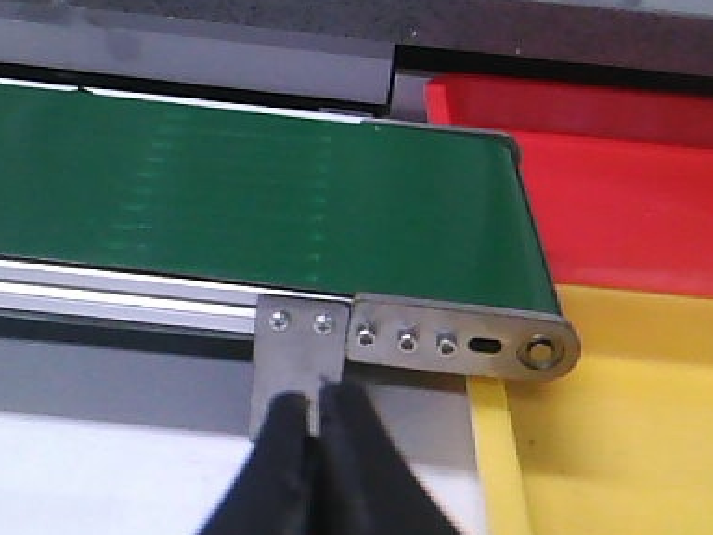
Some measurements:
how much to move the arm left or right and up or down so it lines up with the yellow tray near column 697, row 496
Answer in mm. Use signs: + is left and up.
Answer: [-140, -150]
